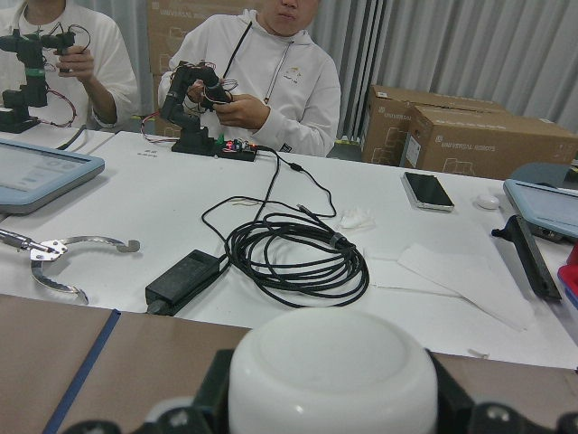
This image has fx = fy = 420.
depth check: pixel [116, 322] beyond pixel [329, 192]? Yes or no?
No
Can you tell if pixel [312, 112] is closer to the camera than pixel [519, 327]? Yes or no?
No
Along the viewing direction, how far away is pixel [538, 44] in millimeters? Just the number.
2913
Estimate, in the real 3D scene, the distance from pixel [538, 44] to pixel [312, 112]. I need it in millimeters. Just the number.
2458
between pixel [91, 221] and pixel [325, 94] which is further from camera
pixel [325, 94]
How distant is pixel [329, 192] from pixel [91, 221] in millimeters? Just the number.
464
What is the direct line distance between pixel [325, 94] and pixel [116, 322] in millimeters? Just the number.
1078
